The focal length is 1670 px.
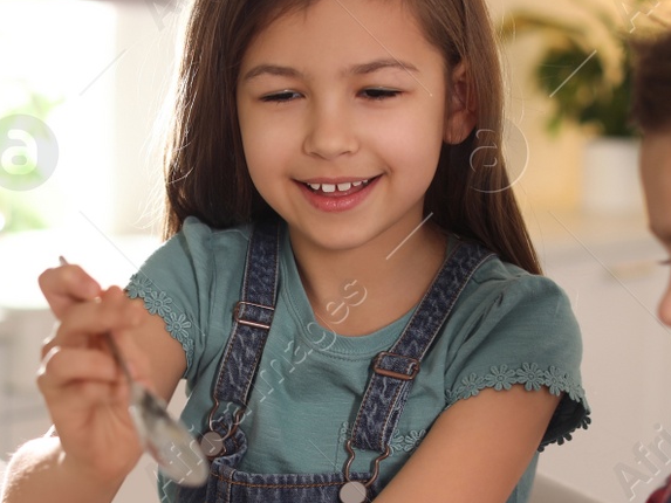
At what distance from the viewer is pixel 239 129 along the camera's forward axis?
1.51 meters

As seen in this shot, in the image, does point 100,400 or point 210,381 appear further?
point 210,381

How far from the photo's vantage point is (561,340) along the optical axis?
4.52ft

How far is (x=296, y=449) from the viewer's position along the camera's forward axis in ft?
4.70

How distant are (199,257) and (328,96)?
0.75 ft

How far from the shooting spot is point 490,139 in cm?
146

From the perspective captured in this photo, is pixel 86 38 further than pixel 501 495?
Yes

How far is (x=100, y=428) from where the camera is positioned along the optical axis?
1.18 meters

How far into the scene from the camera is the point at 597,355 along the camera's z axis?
12.6 feet

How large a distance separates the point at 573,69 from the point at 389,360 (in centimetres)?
305

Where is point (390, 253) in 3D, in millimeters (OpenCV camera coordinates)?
(49, 2, 1495)

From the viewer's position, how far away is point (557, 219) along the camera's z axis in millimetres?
4148

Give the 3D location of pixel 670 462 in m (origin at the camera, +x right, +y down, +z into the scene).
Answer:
(0.83, 0.52, 4.15)

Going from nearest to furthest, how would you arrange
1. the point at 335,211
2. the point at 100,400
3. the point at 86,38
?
1. the point at 100,400
2. the point at 335,211
3. the point at 86,38

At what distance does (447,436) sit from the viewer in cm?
135

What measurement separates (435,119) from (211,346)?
29 cm

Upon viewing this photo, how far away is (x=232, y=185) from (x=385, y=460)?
304 millimetres

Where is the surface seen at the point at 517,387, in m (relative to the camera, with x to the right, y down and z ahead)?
(0.15, 0.11, 1.36)

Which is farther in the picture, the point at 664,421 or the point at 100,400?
the point at 664,421

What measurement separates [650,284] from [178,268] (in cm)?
269

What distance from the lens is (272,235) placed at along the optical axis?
1533 mm

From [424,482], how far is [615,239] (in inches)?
103

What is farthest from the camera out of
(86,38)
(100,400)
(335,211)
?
(86,38)
